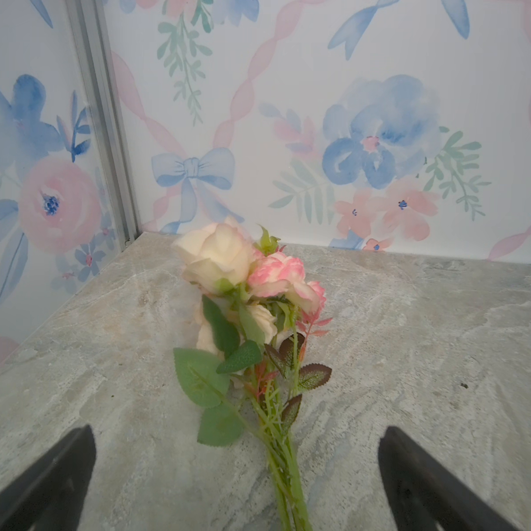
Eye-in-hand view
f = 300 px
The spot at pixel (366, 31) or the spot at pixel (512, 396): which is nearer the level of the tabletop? the spot at pixel (512, 396)
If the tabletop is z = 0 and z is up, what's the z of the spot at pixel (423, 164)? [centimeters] roughly 11.0 cm
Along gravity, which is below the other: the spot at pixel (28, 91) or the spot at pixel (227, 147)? the spot at pixel (227, 147)
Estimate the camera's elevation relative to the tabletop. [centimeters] roughly 21.4 cm
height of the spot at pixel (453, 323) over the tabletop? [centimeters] roughly 0.0 cm
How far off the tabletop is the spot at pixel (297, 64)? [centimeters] roughly 22.2 cm
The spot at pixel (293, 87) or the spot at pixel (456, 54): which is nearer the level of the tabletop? the spot at pixel (293, 87)
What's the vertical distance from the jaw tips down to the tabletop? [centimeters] roughly 12.1 cm
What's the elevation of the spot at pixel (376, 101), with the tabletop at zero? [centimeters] roughly 18.3 cm
